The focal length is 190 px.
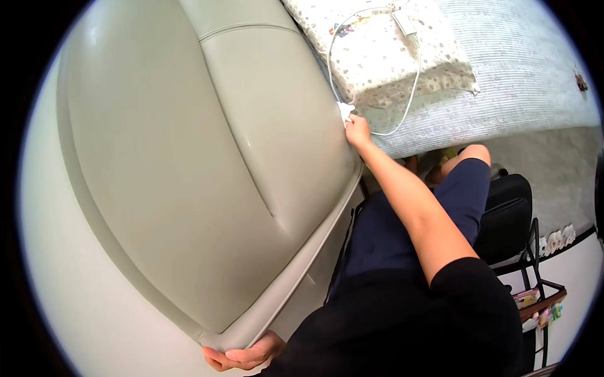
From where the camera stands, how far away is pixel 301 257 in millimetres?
339

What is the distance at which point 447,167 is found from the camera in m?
0.533

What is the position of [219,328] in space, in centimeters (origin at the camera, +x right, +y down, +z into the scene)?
(-15.0, 20.7, 22.0)

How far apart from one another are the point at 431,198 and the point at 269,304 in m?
0.325

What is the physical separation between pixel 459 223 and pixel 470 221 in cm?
3.3

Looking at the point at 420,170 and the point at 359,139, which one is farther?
the point at 420,170

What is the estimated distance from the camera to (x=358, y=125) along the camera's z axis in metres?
0.444

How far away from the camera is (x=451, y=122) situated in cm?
44.0

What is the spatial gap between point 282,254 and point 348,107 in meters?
0.395

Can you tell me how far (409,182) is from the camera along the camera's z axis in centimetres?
32.6

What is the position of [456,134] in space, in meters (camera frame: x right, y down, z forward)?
(0.437, -0.188, 0.456)

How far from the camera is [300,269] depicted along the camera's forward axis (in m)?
0.322

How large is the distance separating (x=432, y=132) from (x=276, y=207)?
50.1cm

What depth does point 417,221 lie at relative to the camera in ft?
0.964

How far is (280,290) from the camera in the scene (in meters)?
0.287

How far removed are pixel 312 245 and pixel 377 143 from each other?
0.400 meters

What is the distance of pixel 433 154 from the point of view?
0.903 m

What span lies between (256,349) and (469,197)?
52.7 centimetres

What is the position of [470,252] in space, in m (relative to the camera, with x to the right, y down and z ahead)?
(0.221, 0.081, 0.201)
